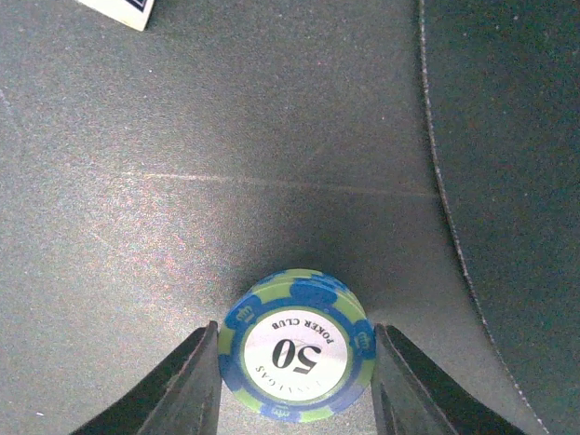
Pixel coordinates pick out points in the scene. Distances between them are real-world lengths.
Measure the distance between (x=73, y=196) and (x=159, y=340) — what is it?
5.0cm

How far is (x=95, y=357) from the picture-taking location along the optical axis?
115 millimetres

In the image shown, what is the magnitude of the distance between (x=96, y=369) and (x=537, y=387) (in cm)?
13.9

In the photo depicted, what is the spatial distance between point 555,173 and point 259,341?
8.7cm

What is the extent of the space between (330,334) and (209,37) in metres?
0.08

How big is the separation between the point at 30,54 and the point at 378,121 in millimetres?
93

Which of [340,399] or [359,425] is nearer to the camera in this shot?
[340,399]

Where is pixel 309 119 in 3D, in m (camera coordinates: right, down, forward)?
(0.005, -0.026, 0.096)

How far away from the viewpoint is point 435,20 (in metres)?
0.09

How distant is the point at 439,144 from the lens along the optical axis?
0.09 meters

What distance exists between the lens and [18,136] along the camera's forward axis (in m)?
0.10

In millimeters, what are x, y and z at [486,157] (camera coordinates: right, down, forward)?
(51, -15, 95)

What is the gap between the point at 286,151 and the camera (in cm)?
9.8

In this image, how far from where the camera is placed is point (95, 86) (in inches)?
3.74

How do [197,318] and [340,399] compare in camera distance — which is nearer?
[340,399]

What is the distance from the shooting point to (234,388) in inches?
3.54

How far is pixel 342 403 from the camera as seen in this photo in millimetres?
90

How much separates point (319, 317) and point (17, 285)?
94mm

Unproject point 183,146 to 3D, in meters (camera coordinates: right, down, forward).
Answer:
(-0.029, -0.019, 0.098)

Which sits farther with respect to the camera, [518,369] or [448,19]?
[518,369]

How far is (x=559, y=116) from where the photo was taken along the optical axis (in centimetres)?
9.1
